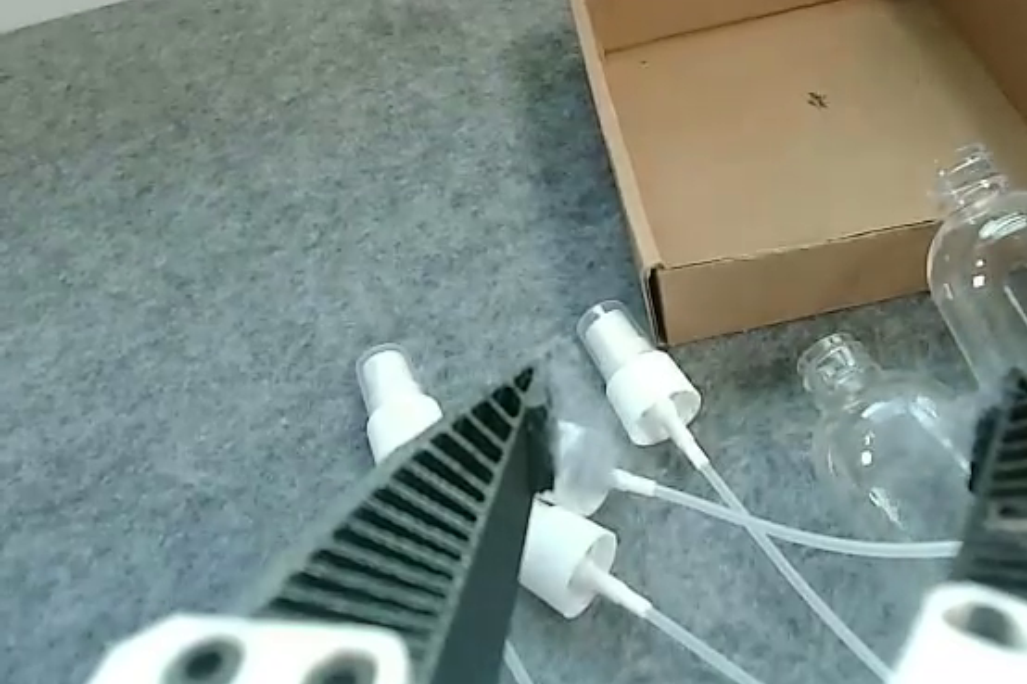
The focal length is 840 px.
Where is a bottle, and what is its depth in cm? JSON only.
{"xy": [892, 440], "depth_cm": 23.0}
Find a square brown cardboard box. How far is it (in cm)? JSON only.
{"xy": [788, 73], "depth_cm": 32.3}
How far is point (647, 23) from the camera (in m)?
0.34
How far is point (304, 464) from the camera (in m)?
0.25
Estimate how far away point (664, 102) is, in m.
0.32
